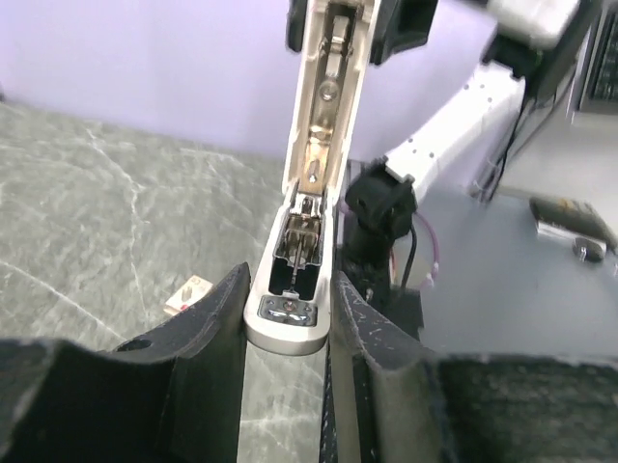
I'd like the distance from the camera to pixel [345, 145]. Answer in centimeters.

About 17.7cm

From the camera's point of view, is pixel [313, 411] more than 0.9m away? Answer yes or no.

No

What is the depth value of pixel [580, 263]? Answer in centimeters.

About 67.6cm

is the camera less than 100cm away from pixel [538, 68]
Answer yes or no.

Yes

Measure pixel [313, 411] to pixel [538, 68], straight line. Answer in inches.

About 19.2in

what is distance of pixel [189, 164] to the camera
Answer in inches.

About 27.2in

